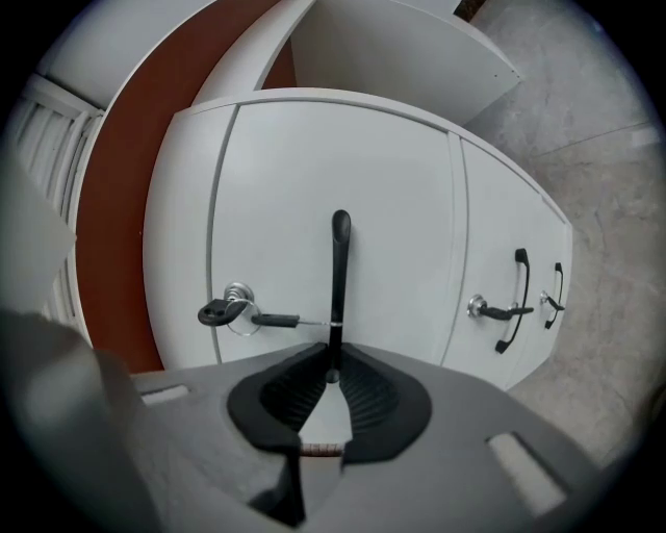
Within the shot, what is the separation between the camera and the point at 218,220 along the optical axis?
9.3 centimetres

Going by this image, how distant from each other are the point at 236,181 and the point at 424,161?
14.5 centimetres

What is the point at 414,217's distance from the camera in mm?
109

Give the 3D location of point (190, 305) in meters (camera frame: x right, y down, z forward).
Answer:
(-0.109, 0.031, 0.094)

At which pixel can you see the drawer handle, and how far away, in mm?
(340, 272), 105 mm

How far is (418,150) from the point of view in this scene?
0.104 metres

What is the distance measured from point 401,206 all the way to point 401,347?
11.2cm

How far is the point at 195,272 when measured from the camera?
3.66 inches

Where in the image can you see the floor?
(609,260)

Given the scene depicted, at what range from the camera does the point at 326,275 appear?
0.343 ft

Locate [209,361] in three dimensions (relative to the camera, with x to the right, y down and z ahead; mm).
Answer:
(-102, 80, 98)

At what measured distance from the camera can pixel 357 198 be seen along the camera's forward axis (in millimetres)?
102

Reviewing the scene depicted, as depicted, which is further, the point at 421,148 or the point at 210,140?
the point at 421,148

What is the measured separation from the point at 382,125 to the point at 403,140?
2.1 cm

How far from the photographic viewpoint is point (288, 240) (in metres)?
0.100

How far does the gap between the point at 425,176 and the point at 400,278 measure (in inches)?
3.36

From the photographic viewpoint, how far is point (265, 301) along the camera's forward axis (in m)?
0.101

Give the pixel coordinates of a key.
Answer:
(218, 312)
